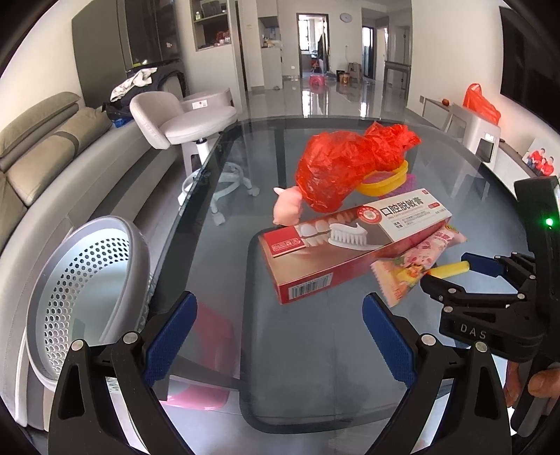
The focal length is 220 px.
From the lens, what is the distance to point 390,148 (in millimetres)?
191

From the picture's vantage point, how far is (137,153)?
0.684 m

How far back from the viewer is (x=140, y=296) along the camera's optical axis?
0.165m

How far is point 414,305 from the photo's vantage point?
0.177m

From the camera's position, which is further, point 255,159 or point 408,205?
point 255,159

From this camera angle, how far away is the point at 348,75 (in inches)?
143.30

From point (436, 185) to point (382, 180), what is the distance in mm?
218

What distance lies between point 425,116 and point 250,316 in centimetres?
215.2

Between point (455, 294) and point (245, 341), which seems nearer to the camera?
point (455, 294)

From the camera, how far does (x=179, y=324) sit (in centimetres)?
8.4

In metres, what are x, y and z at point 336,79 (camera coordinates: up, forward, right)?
(3.726, 4.062, 1.350)

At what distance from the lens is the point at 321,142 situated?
17.9 cm

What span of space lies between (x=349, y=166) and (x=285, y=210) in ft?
0.253

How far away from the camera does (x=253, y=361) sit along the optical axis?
0.162 m

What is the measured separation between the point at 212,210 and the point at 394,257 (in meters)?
0.229

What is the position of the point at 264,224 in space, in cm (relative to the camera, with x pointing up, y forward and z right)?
(1.2, 26.3, -1.9)

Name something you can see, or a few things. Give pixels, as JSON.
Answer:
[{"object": "grey perforated bin", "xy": [84, 298]}, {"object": "grey sofa", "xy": [53, 151]}, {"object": "glass table", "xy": [315, 368]}]

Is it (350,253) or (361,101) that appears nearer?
(350,253)
